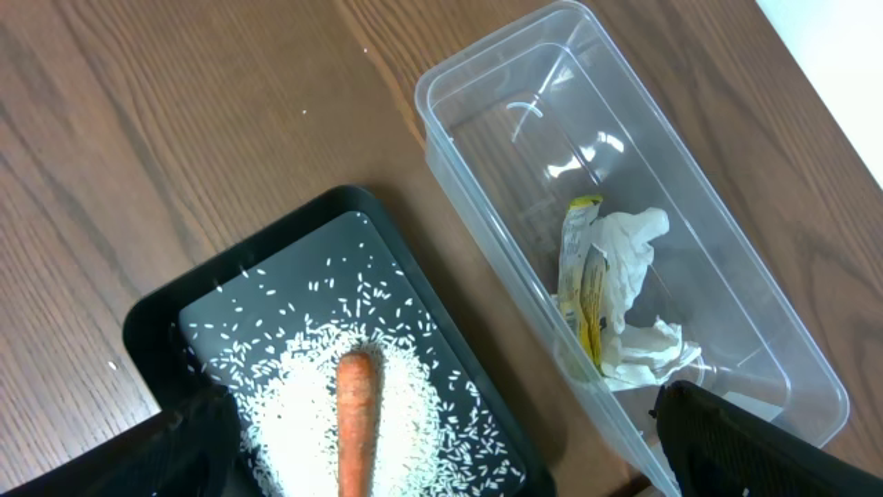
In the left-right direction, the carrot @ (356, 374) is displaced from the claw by 6.0 centimeters to the left.
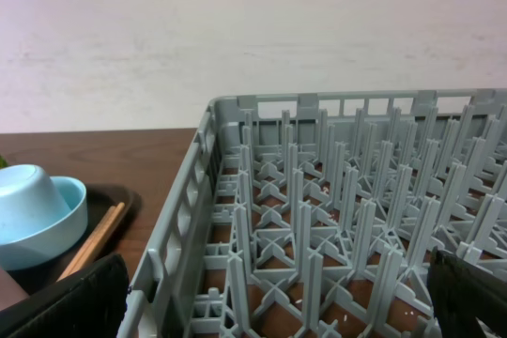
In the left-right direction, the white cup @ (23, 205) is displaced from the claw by 23.5 centimeters to the left.
